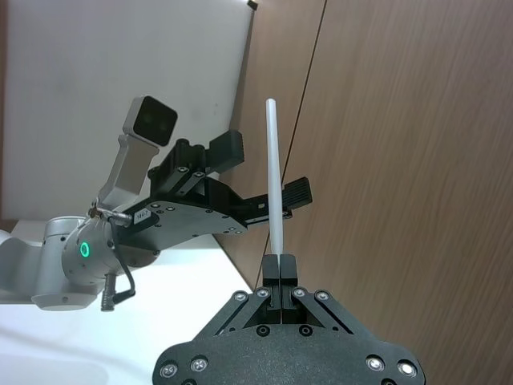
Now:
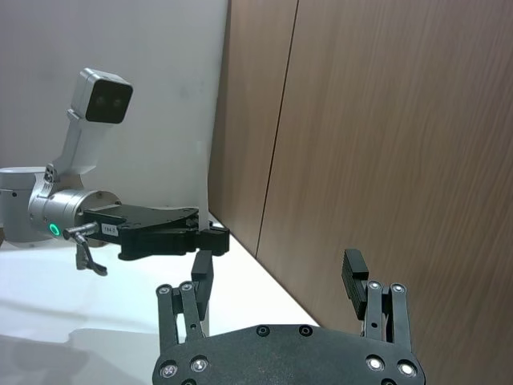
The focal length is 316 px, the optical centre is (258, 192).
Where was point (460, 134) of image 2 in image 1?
[485, 196]
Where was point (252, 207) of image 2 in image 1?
[256, 236]
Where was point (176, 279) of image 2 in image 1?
[168, 309]
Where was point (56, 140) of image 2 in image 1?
[64, 151]
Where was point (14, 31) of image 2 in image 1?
[34, 42]
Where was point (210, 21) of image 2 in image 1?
[229, 42]
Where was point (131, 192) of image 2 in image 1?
hidden
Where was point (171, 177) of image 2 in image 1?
hidden
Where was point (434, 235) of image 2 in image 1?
[449, 304]
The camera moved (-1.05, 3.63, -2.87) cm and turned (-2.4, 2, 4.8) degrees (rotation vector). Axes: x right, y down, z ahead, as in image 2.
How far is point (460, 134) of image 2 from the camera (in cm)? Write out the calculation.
Match in image 1: (485, 196)
Lens distortion: small
Without the rotation = (485, 196) rotated by (2.4, -2, -4.8) degrees = (468, 165)
Parallax in y = 165 - 134 = 31 px
Pixels from centre = 165 - 192 = -27 px
Depth = (focal length × move down - pixels from centre × move ahead) / parallax = (316 × 3.63 - (-27) × (-2.87)) / 31 = (1147.08 - 77.49) / 31 = 1069.59 / 31 = 34.5 cm
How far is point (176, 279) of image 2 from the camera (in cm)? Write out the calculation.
Match in image 1: (168, 309)
Lens distortion: small
Without the rotation = (168, 309) rotated by (2.4, -2, -4.8) degrees = (167, 303)
Parallax in y = 303 - 279 = 24 px
Pixels from centre = 303 - 192 = 111 px
Depth = (focal length × move down - pixels from centre × move ahead) / parallax = (316 × 3.63 - 111 × (-2.87)) / 24 = (1147.08 - (-318.57)) / 24 = 1465.65 / 24 = 61.1 cm
